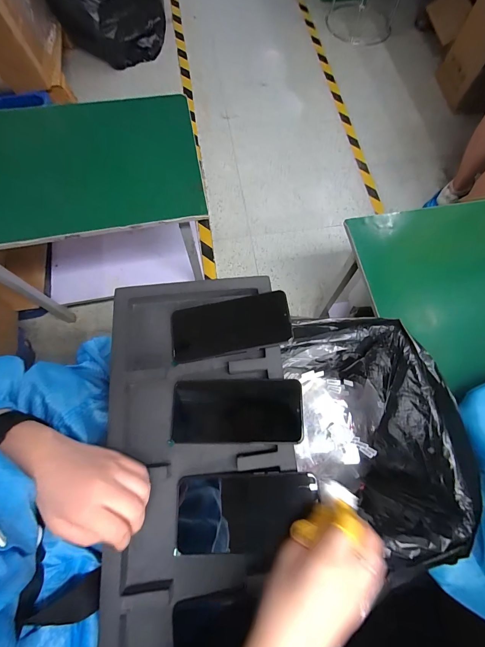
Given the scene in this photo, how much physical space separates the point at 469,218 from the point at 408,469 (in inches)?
31.53

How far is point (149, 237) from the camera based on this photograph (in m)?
1.070

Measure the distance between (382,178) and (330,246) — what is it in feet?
1.557

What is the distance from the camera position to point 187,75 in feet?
5.169

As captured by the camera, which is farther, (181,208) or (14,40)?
(14,40)

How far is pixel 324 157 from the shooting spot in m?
1.366

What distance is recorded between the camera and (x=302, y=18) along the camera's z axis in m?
1.785

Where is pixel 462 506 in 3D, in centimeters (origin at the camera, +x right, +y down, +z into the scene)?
(30.1, 24.8, 40.5)

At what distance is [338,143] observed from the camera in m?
1.401

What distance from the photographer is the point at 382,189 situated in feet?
4.384

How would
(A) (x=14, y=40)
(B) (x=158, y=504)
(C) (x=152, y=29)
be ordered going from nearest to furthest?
(B) (x=158, y=504)
(A) (x=14, y=40)
(C) (x=152, y=29)

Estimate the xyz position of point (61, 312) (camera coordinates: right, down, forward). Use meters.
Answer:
(-0.613, -0.042, 1.062)

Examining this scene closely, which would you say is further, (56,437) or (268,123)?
(268,123)

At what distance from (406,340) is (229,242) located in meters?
0.907

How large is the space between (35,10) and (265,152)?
3.695 feet

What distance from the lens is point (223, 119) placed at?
146.9cm

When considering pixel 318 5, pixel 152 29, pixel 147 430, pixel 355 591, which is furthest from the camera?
pixel 318 5

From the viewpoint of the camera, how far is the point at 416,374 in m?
0.459

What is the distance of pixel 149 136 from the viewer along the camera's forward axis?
0.754 metres

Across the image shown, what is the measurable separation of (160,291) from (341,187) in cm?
120.5

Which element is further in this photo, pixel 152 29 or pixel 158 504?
pixel 152 29

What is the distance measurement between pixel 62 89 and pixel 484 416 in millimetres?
1921

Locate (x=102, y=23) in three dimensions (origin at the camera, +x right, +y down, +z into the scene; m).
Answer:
(-0.670, -1.443, 1.437)
